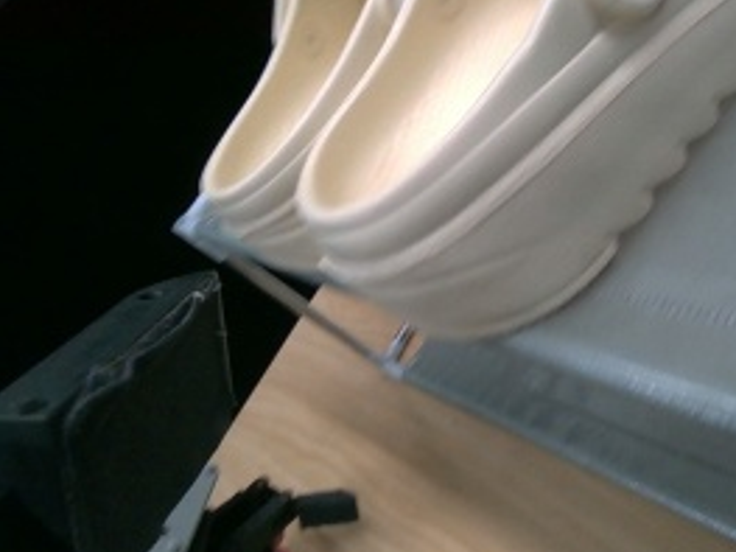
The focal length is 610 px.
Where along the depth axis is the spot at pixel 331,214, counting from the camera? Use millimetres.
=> 152
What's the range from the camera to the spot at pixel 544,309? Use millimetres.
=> 151
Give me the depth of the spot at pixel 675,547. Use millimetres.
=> 278
